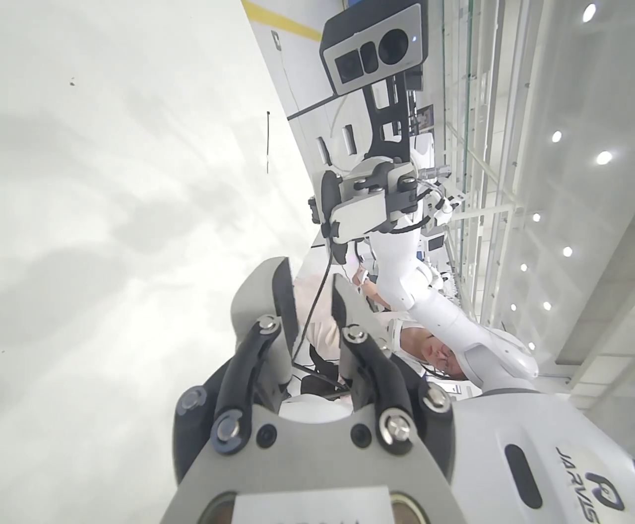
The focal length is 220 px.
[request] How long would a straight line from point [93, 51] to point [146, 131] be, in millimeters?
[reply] 68 millimeters
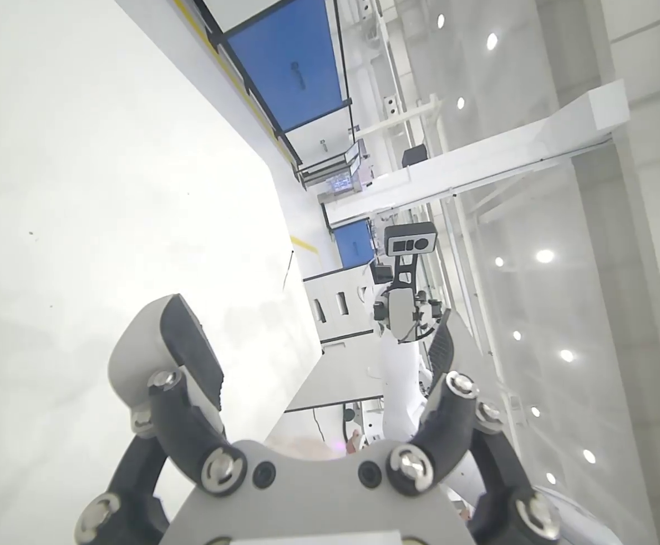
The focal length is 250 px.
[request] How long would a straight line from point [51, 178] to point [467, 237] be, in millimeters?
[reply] 5096 millimeters
